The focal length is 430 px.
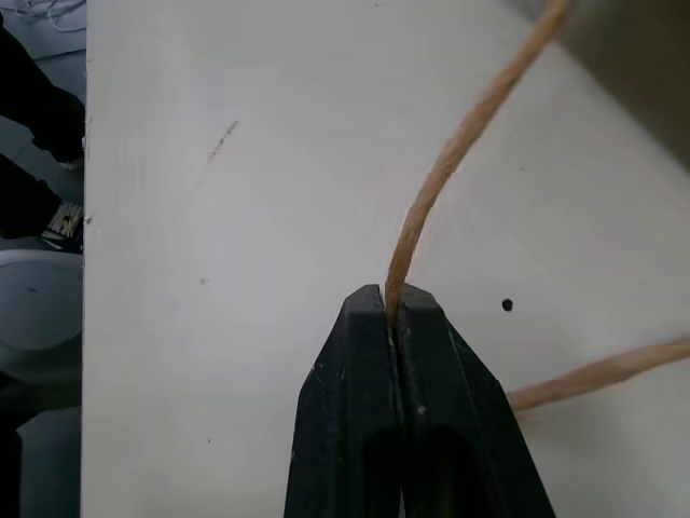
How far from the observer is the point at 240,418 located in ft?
0.328

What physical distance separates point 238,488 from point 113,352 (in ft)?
0.163

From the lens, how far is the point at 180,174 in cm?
13.7

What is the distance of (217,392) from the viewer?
10.3cm

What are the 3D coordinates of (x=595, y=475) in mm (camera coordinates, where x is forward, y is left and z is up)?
(78, -47, -40)

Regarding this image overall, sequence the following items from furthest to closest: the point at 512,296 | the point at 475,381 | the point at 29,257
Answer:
the point at 29,257 > the point at 512,296 > the point at 475,381

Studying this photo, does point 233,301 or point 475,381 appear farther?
point 233,301

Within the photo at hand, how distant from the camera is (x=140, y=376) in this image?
0.108 m

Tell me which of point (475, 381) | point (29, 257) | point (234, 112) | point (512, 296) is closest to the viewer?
point (475, 381)

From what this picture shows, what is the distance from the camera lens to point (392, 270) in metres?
0.106

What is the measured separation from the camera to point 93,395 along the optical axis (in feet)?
0.356

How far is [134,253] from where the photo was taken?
0.125 meters

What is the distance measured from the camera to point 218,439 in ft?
0.324

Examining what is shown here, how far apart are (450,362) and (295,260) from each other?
0.195 feet

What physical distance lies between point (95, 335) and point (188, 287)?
28 mm

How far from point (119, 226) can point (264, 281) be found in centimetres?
5.3

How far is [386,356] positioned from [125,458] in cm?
7.3

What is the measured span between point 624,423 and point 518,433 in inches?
1.32

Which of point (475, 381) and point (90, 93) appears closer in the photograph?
point (475, 381)

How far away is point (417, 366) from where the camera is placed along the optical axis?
6.6 centimetres

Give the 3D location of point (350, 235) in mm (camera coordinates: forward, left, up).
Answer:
(115, -3, 6)

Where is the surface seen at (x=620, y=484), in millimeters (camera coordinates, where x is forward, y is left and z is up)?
(78, -52, -42)

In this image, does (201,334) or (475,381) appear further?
(201,334)
